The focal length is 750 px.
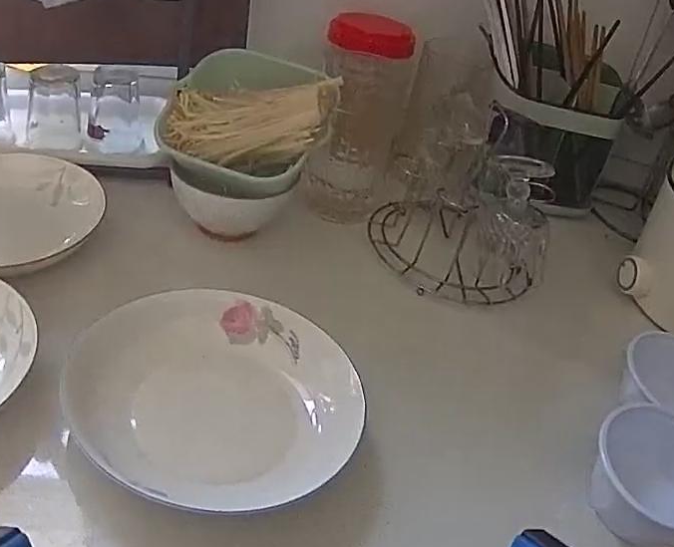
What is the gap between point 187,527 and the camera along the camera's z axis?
43.1 cm

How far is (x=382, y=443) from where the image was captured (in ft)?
1.714

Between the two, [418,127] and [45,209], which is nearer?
[45,209]

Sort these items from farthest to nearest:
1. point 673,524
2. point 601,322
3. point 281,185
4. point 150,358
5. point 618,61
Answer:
point 618,61
point 601,322
point 281,185
point 150,358
point 673,524

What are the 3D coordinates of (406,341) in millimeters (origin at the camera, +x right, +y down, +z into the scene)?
(57, 55, 618)

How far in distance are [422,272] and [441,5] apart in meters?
0.323

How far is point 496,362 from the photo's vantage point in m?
0.624

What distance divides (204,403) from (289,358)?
0.242ft

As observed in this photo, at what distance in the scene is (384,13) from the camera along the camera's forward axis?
806 millimetres

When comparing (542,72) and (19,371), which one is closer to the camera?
(19,371)

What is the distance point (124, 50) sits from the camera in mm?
701

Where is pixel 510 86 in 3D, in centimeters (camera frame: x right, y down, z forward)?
(18.4, -20.0, 76.1)

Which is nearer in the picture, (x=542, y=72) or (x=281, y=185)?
(x=281, y=185)

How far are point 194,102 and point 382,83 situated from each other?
0.658 feet

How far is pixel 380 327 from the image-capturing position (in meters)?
0.627

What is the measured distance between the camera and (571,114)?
0.767 meters

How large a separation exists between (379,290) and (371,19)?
30.6cm

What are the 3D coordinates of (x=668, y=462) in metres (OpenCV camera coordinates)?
(0.264, 0.142, 0.537)

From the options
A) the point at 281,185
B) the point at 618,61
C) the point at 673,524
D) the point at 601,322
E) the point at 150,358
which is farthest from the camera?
the point at 618,61

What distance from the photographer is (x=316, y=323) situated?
61.2 centimetres

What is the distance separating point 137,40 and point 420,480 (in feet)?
1.600

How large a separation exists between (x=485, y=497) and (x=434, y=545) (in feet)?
0.205

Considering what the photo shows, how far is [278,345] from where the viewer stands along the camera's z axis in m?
0.554
